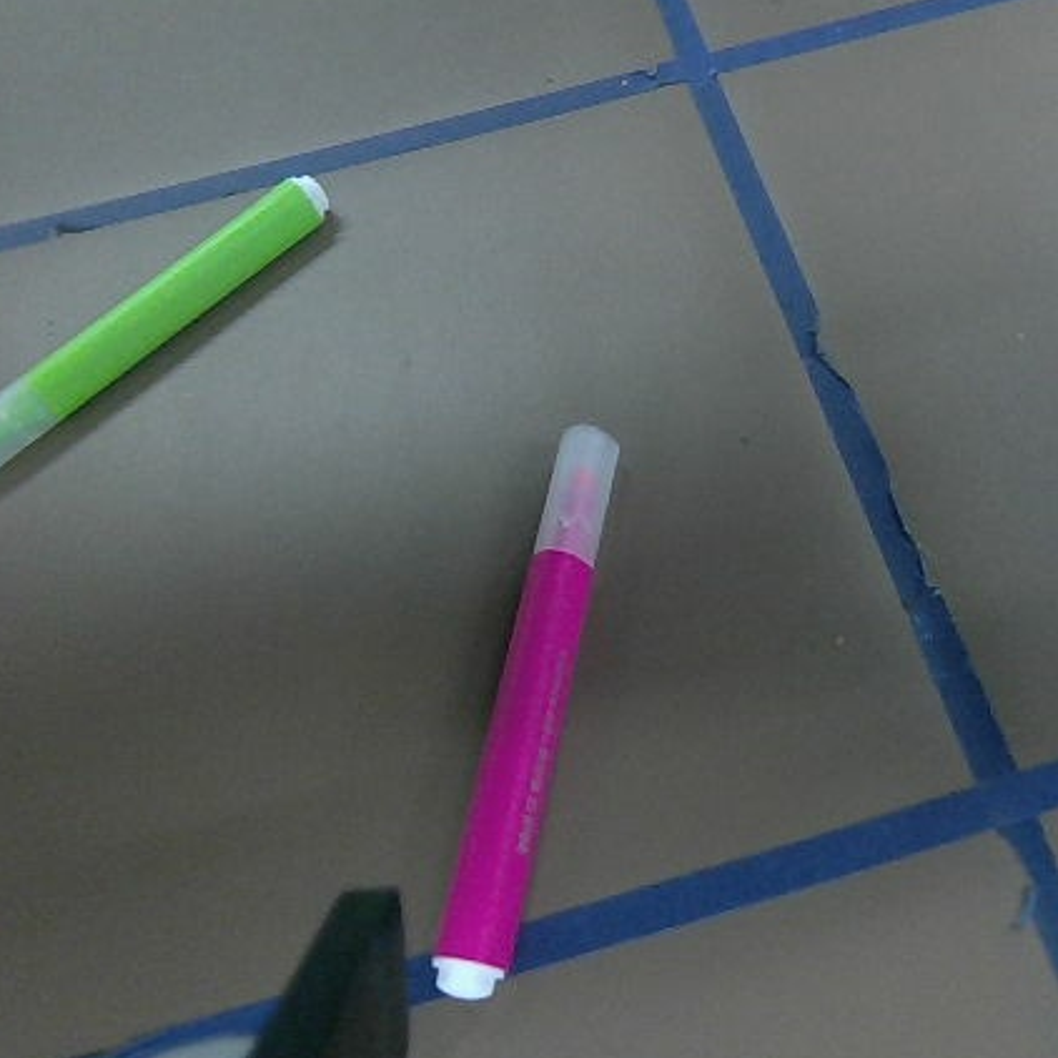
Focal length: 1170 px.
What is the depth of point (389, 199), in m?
0.35
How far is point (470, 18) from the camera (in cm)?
38.7
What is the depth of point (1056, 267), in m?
0.32
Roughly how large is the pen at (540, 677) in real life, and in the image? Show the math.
Real span ≈ 13.4 cm
Opposite edges: (464, 996), (599, 433)
Span in the image = √((599 - 464)² + (996 - 433)²) = 579 px
